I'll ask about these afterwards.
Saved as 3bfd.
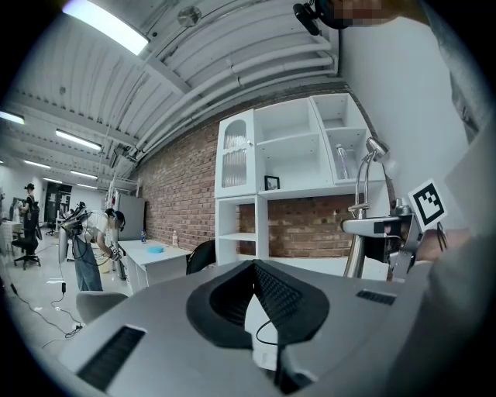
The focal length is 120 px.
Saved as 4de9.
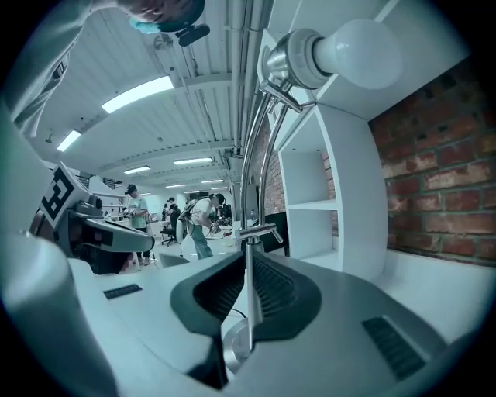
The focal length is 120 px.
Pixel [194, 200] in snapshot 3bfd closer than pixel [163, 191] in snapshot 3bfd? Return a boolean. true
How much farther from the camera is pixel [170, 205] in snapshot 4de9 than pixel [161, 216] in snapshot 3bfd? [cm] 179 cm
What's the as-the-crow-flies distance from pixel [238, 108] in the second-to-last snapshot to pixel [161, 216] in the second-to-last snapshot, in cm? 181 cm
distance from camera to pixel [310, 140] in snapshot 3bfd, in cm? 61 cm
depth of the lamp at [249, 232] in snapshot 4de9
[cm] 13 cm
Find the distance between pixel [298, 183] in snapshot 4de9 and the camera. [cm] 47 cm
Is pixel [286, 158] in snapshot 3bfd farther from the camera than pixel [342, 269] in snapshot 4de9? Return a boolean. true
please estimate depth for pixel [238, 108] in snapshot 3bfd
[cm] 121 cm
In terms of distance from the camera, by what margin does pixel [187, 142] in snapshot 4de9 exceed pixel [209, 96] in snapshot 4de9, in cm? 119 cm
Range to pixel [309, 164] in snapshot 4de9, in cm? 48 cm
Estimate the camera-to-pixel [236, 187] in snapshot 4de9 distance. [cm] 242 cm
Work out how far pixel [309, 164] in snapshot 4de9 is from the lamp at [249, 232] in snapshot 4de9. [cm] 48 cm
